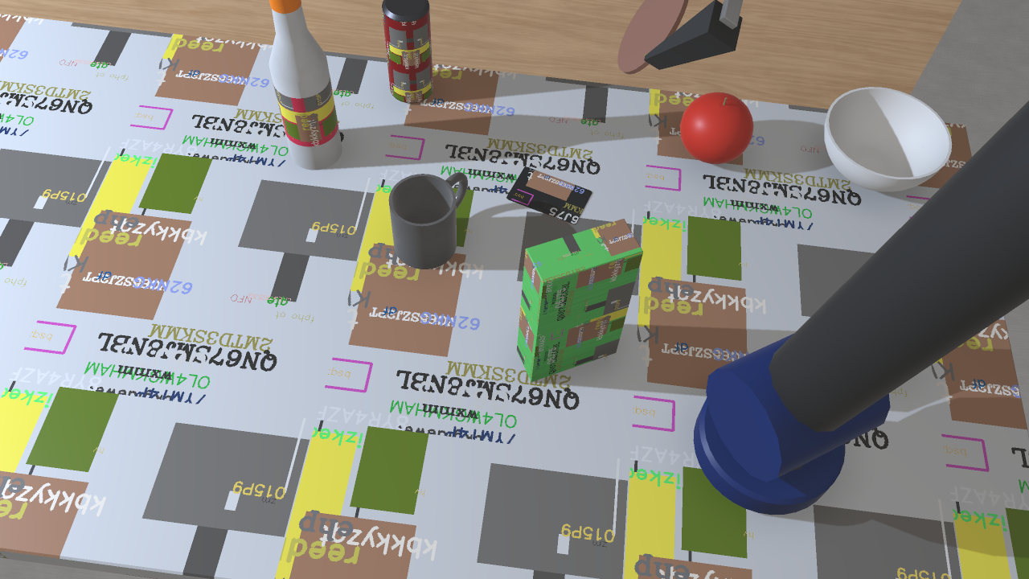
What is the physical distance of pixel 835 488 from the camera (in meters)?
0.874

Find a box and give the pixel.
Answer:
(575,297)

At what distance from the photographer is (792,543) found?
2.767ft

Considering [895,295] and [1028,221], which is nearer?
[1028,221]

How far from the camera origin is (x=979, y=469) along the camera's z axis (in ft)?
2.923

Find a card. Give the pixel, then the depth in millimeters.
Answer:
(549,195), 1054 millimeters

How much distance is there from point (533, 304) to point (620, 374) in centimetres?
15.9

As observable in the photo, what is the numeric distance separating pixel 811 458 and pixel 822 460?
0.087 metres

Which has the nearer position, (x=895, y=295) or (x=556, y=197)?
(x=895, y=295)

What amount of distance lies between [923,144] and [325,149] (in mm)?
698

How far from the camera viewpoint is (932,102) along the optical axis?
2288 mm

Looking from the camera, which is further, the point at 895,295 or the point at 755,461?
the point at 755,461

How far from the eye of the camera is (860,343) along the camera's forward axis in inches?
24.55

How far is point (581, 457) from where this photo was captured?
0.881 metres

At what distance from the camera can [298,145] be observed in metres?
1.029

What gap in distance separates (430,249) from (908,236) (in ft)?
1.713

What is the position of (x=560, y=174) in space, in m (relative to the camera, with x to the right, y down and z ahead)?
(0.054, -0.134, 1.073)

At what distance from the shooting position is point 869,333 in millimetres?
610

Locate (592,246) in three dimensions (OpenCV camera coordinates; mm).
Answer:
(67, -37, 795)
